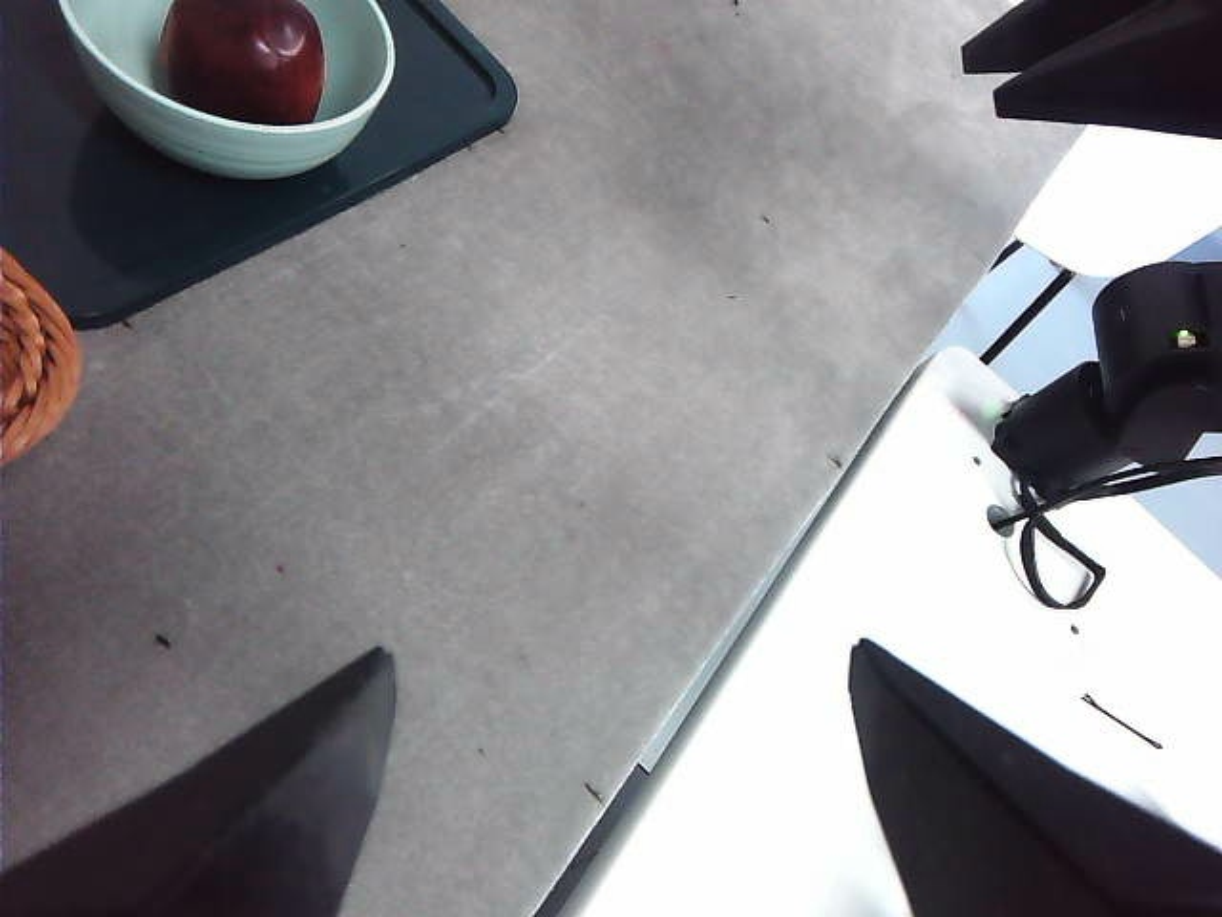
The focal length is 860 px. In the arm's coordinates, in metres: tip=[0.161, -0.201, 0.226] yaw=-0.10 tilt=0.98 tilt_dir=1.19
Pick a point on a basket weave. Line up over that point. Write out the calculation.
Basket weave: at (41, 354)
Where the gripper would land: (389, 866)
Offset right in the image ~ -0.127 m
Offset up in the image ~ 0.119 m
Image right, in the arm's axes = (cos(yaw), sin(yaw)) = (cos(-0.10), sin(-0.10)) = (0.995, -0.100)
Image up, in the arm's axes = (-sin(yaw), cos(yaw)) = (0.100, 0.995)
Move = offset right * image right + offset up * image up = -0.127 * (0.995, -0.100) + 0.119 * (0.100, 0.995) = (-0.114, 0.131) m
New position = tip + move = (0.161, -0.201) + (-0.114, 0.131) = (0.047, -0.070) m
Distance to move = sqrt((-0.114)**2 + 0.131**2) = 0.174 m
Already lined up (within 0.02 m)? 0.174 >= 0.02, so no
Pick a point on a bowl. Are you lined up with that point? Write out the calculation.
Bowl: at (117, 33)
Where the gripper would land: (389, 866)
Offset right in the image ~ -0.158 m
Offset up in the image ~ 0.295 m
Image right, in the arm's axes = (cos(yaw), sin(yaw)) = (cos(-0.10), sin(-0.10)) = (0.995, -0.100)
Image up, in the arm's axes = (-sin(yaw), cos(yaw)) = (0.100, 0.995)
Move = offset right * image right + offset up * image up = -0.158 * (0.995, -0.100) + 0.295 * (0.100, 0.995) = (-0.128, 0.309) m
New position = tip + move = (0.161, -0.201) + (-0.128, 0.309) = (0.033, 0.108) m
Distance to move = sqrt((-0.128)**2 + 0.309**2) = 0.334 m
Lined up (within 0.02 m)? 0.334 >= 0.02, so no
